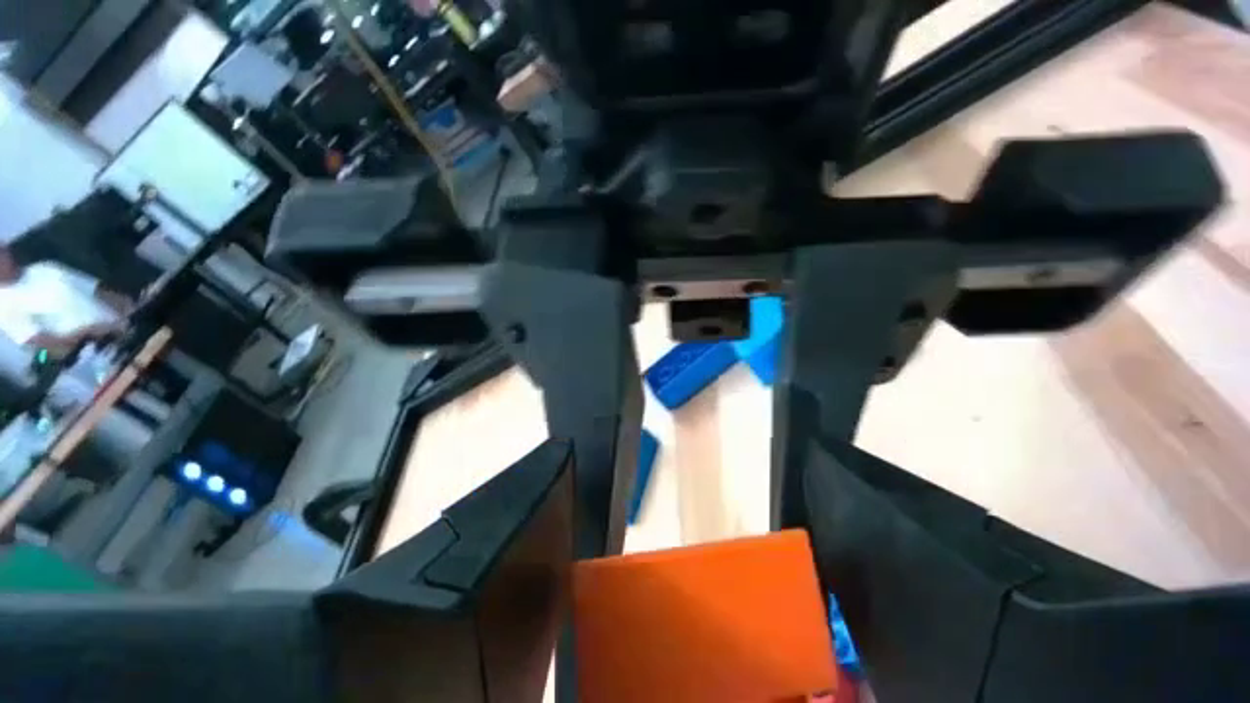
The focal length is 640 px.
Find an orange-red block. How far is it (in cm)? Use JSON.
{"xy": [704, 616], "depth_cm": 8.8}
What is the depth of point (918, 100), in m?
0.494
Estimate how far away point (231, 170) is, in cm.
406.1
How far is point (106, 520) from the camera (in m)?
2.806
